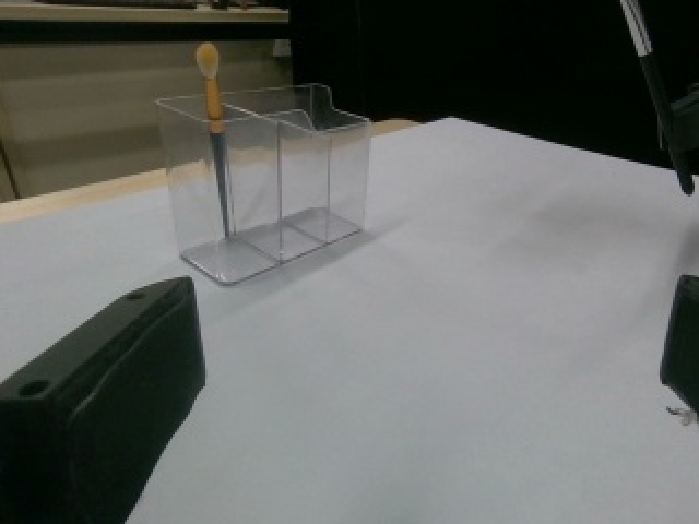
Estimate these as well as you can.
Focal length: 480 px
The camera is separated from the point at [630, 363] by 248 mm.
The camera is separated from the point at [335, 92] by 1543 mm.
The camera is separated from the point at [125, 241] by 342 mm.
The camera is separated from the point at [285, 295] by 292 mm.
